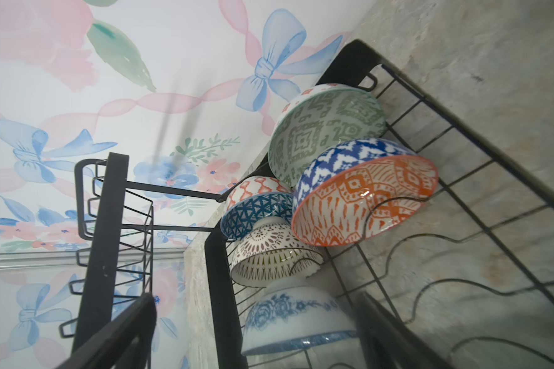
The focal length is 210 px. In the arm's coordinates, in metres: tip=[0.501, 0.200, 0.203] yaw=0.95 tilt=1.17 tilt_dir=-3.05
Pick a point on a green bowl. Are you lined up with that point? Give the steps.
Green bowl: at (340, 116)
Spot straight below the gripper: (418, 279)
Gap right in the image ≈ -0.031 m
Gap up in the image ≈ 0.164 m
Image right, in the arm's axes = (cos(yaw), sin(yaw)) = (cos(0.95), sin(0.95)) = (0.582, 0.813)
Image up, in the arm's axes = (-sin(yaw), cos(yaw)) = (-0.813, 0.582)
Move = gap right × image right + gap up × image up = -0.031 × (0.582, 0.813) + 0.164 × (-0.813, 0.582) = (-0.151, 0.070) m
New position = tip + move = (0.501, 0.200) + (-0.151, 0.070) = (0.350, 0.270) m
Distance to move = √((-0.151)² + 0.070²) = 0.166 m
Lined up (within 0.02 m)? 0.166 ≥ 0.02, so no
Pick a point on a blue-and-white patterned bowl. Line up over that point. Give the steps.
Blue-and-white patterned bowl: at (296, 319)
Spot straight below the gripper: (418, 279)
Gap right in the image ≈ -0.060 m
Gap up in the image ≈ -0.028 m
Image right, in the arm's axes = (cos(yaw), sin(yaw)) = (cos(0.95), sin(0.95)) = (0.582, 0.813)
Image up, in the arm's axes = (-sin(yaw), cos(yaw)) = (-0.813, 0.582)
Move = gap right × image right + gap up × image up = -0.060 × (0.582, 0.813) + (-0.028) × (-0.813, 0.582) = (-0.012, -0.065) m
New position = tip + move = (0.501, 0.200) + (-0.012, -0.065) = (0.489, 0.135) m
Distance to move = √((-0.012)² + (-0.065)²) = 0.066 m
Already lined up (within 0.02 m)? 0.066 ≥ 0.02, so no
